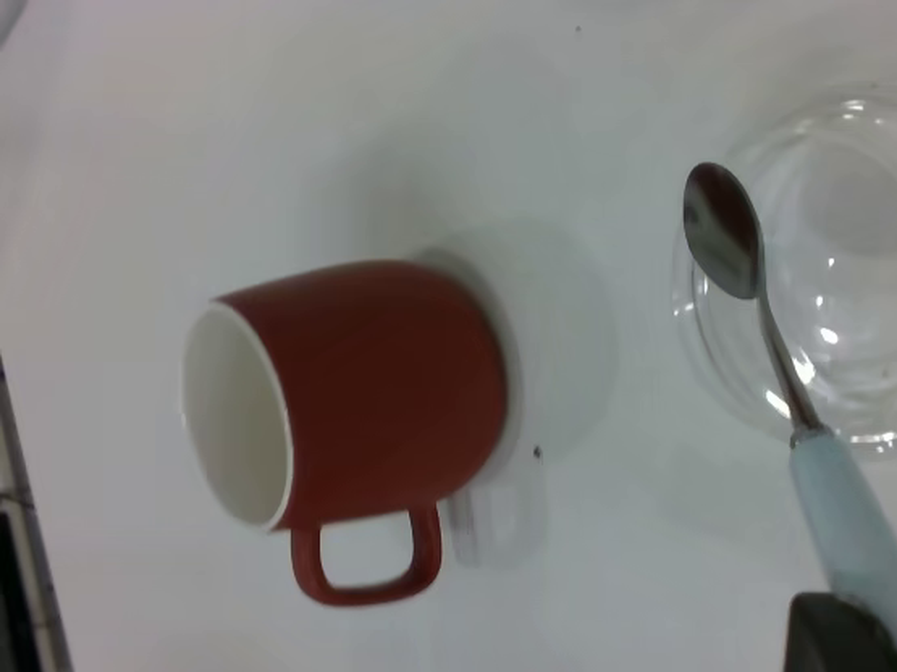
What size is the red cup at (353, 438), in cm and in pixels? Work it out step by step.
True size ≈ 12.1 cm
Opposite edges: (319, 270), (386, 601)
Size in pixels = √((386 - 319)² + (601 - 270)²) = 338 px
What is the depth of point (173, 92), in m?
0.497
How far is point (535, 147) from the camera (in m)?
0.312
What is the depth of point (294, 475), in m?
0.294
